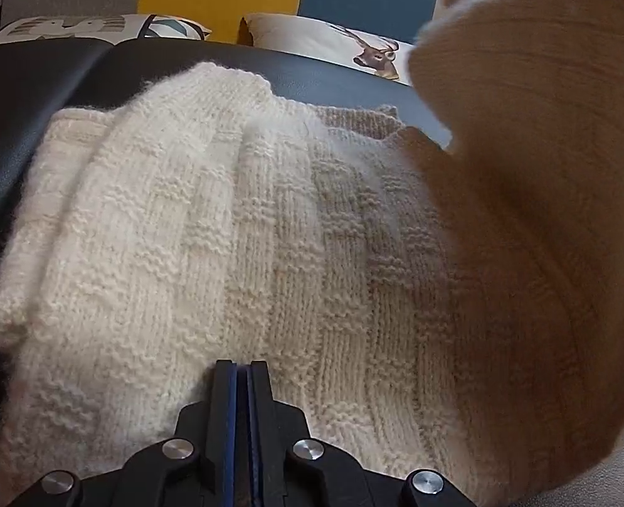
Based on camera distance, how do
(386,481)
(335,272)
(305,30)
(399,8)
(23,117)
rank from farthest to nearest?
(399,8) → (305,30) → (23,117) → (335,272) → (386,481)

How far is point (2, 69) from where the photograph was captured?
0.896 ft

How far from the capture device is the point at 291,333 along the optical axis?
12.8 cm

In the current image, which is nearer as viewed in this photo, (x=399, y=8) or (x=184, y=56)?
(x=184, y=56)

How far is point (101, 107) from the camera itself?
10.00 inches

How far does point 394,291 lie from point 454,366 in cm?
3.9

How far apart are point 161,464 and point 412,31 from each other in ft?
3.67

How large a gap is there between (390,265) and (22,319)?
13.5cm

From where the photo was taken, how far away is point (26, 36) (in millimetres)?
509

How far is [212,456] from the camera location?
0.07 metres

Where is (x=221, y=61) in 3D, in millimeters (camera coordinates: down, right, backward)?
(-202, -87, -360)

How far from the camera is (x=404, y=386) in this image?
131 mm

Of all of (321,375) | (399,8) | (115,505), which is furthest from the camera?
(399,8)

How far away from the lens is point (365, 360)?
0.13 meters

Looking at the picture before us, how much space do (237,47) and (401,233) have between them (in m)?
0.35

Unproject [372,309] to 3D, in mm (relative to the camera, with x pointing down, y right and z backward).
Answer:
(21, 23, -144)

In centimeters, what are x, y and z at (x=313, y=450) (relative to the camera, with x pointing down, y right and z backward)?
(4.2, 0.2, -7.6)

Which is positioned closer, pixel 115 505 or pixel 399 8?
pixel 115 505

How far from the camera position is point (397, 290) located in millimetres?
151

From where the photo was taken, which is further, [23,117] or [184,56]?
[184,56]

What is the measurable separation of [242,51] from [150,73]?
127 mm

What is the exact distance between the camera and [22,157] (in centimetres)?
19.6

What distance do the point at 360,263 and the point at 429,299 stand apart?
0.106ft
